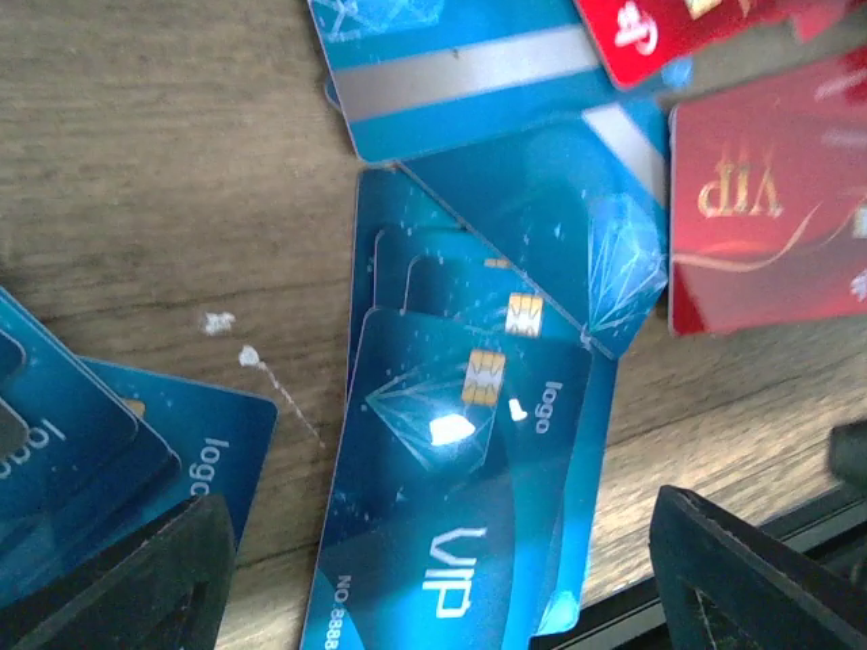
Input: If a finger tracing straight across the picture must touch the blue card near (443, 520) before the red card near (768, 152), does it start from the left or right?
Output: left
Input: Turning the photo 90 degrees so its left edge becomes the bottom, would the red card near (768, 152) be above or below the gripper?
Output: above
